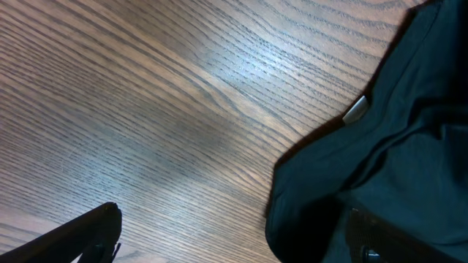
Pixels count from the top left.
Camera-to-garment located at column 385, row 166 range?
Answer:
218 mm from the camera.
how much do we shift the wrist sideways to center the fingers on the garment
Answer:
140 mm to the right, approximately.
